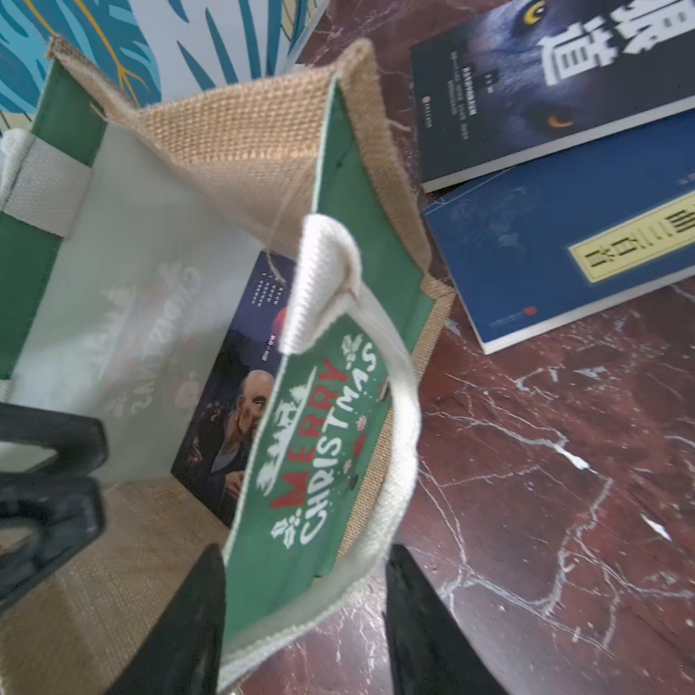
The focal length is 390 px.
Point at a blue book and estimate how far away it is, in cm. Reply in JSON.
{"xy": [591, 225], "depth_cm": 27.5}
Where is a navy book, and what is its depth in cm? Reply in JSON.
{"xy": [545, 76], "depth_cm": 30.4}
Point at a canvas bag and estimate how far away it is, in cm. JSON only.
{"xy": [278, 153], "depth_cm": 15.2}
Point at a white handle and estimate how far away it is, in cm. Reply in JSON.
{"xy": [332, 293], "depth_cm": 12.3}
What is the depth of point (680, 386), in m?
0.246
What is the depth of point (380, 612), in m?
0.296
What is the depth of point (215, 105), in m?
0.145
